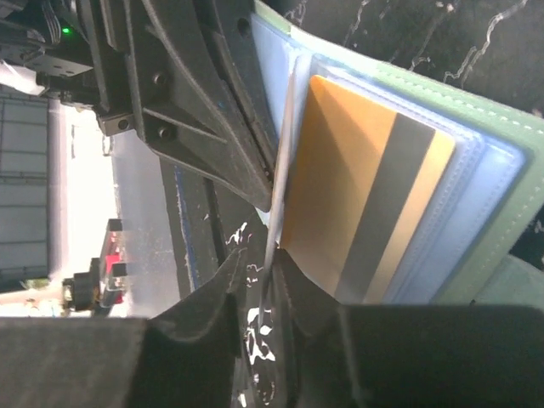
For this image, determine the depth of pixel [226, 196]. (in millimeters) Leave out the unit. 324
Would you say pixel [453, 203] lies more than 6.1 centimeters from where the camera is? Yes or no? Yes.
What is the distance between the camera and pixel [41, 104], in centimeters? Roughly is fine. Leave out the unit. 250
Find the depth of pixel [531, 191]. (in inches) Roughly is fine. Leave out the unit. 4
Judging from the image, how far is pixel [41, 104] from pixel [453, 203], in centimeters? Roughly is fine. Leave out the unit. 300
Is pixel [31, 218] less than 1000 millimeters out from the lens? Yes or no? No.
